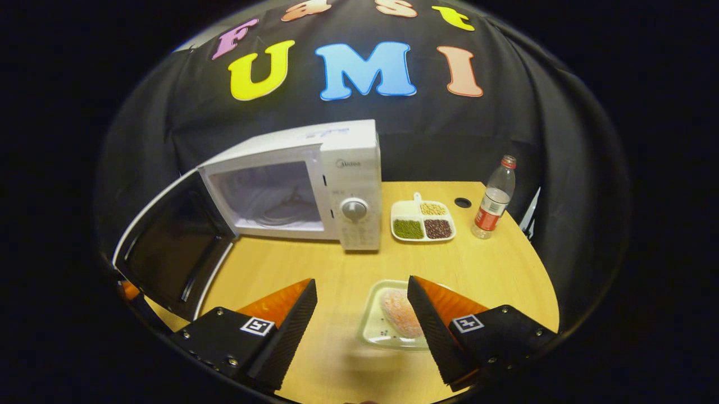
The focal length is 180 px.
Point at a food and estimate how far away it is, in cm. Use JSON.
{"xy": [408, 228], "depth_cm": 40.4}
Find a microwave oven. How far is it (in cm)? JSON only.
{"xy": [290, 186], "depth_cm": 54.5}
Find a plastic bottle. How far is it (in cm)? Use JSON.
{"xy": [500, 184], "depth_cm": 26.4}
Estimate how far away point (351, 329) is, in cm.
22.2
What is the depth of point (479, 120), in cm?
49.3
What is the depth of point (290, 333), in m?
0.071
